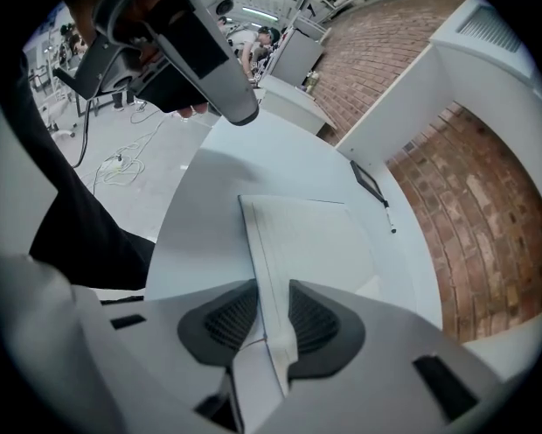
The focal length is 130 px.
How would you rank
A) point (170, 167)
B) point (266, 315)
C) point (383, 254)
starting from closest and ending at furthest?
point (266, 315), point (383, 254), point (170, 167)

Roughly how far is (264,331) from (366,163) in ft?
2.048

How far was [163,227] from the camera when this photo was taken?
0.103m

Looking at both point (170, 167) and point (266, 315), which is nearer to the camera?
point (266, 315)

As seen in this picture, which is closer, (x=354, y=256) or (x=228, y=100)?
(x=228, y=100)

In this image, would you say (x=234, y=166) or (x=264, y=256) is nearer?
(x=264, y=256)

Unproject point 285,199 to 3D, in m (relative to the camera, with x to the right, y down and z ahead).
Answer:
(0.020, -0.024, 0.184)

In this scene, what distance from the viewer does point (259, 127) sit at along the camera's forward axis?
26.1 centimetres

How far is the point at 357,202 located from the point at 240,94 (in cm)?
32.6

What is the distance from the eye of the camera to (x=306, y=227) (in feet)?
0.579

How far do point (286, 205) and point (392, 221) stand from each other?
1.367ft

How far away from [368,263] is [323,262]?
0.119 m

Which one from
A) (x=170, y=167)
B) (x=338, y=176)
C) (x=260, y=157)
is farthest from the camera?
(x=170, y=167)

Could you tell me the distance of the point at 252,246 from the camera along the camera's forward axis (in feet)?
0.436

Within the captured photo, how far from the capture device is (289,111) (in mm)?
745

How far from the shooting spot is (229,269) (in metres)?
0.114

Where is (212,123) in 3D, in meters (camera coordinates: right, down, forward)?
(-0.769, -1.221, 1.457)

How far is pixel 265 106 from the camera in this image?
0.720m

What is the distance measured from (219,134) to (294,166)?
14.4cm

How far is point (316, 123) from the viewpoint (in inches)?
31.75

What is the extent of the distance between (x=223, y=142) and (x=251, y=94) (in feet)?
0.466

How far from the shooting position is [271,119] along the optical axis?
0.309m

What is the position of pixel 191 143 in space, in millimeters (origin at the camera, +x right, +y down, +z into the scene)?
(-825, -756, 1163)
